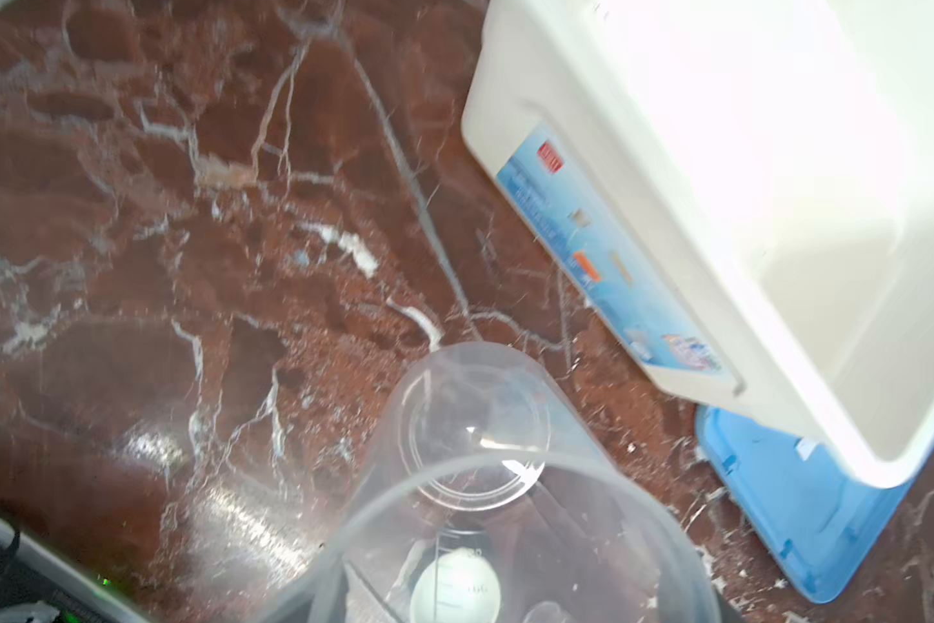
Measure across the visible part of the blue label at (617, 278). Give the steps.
True size ≈ 17.8 cm
Opposite edges: (519, 147), (686, 370)
Apparent size = √((686 − 519)² + (370 − 147)²) = 279 px
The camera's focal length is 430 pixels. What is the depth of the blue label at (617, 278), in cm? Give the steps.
Depth = focal length × true size / apparent size = 430 × 17.8 / 279 = 27.4 cm
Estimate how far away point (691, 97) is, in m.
0.380
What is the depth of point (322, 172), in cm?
29.7
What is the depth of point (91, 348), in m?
0.256
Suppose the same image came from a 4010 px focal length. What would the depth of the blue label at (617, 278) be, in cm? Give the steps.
Depth = focal length × true size / apparent size = 4010 × 17.8 / 279 = 255.8 cm
